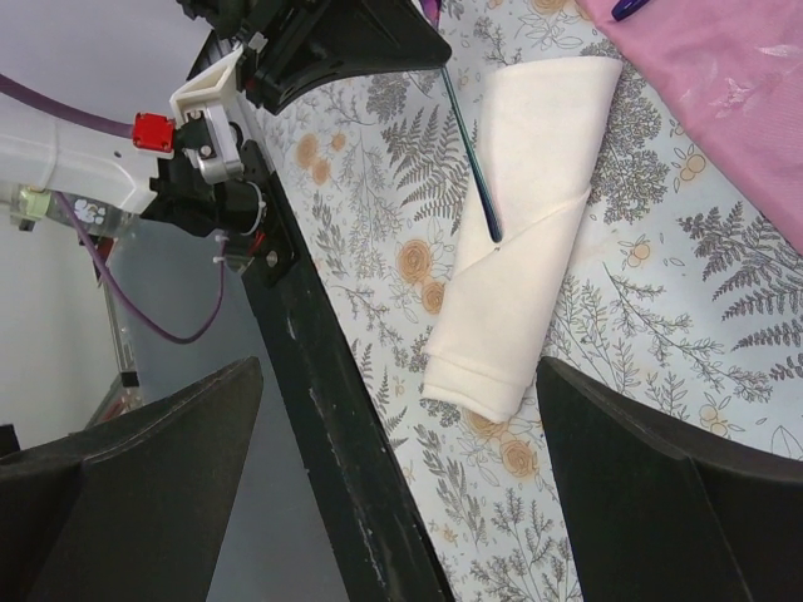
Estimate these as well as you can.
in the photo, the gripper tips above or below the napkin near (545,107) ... Below
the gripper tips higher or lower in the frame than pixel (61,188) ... Lower
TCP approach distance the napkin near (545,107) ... 229 mm
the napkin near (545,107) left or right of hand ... Right
